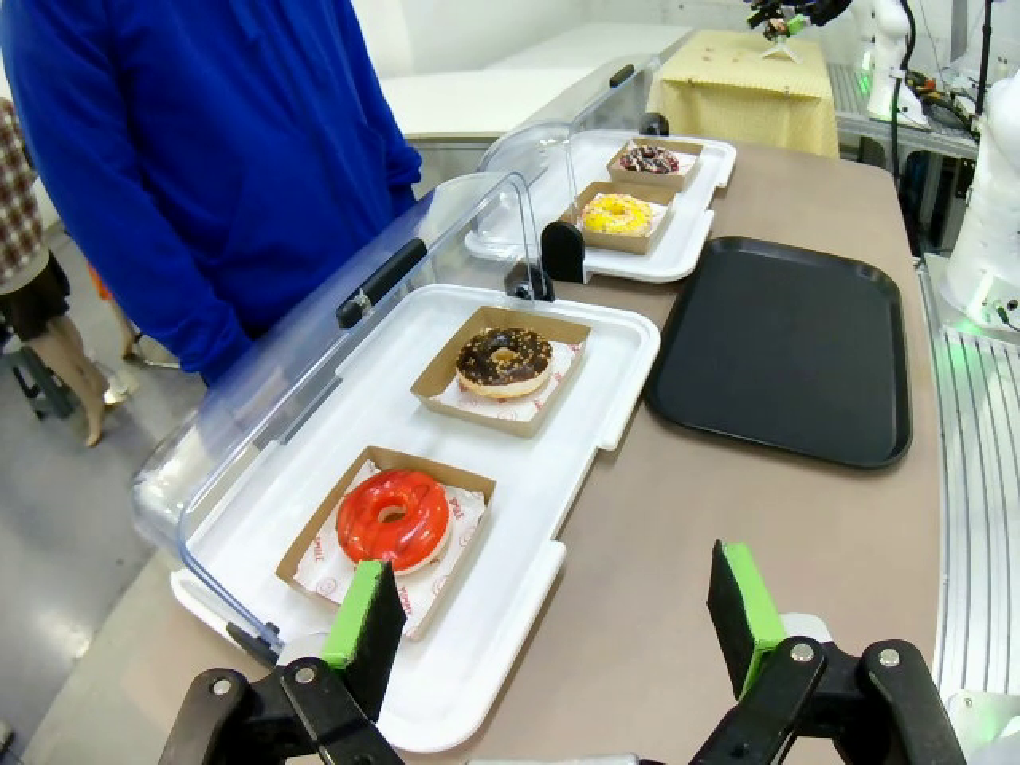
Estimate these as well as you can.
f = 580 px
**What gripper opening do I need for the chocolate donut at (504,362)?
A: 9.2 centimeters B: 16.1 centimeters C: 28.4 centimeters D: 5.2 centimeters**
A

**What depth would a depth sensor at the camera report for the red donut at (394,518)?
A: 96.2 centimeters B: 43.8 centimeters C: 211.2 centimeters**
B

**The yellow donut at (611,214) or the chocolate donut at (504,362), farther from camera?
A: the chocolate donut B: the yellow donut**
B

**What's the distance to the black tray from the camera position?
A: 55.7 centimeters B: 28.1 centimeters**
A

